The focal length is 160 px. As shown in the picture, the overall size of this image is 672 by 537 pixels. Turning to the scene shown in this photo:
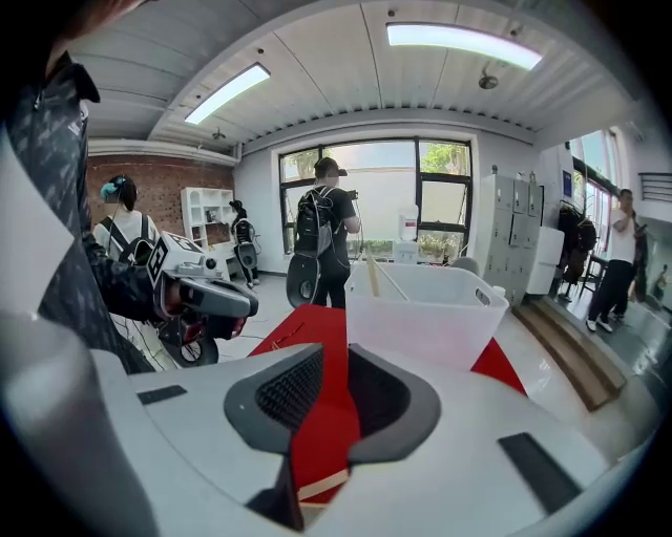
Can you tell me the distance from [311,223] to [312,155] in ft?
8.30

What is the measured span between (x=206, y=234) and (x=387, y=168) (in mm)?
3637

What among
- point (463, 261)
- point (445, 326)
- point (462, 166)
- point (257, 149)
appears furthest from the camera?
point (257, 149)

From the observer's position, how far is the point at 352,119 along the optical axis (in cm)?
202.2

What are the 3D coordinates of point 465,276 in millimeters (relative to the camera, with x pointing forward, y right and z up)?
(410, 407, -33)

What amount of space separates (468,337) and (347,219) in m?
1.03

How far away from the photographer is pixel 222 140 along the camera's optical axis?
2279 millimetres

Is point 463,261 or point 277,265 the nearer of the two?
point 463,261

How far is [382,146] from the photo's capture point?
2.39m

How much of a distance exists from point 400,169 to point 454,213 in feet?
4.07

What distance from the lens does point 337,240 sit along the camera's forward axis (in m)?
1.22

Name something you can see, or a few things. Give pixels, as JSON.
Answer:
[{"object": "pale wooden strip", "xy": [320, 487]}]

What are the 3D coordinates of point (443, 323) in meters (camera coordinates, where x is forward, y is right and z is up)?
(0.269, 0.217, -0.115)

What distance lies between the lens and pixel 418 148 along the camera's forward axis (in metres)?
2.18

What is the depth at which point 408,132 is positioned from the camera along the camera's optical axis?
6.667 ft

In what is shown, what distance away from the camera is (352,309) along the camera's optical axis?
32.9 cm

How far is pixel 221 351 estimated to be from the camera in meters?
1.33

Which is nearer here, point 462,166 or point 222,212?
point 462,166
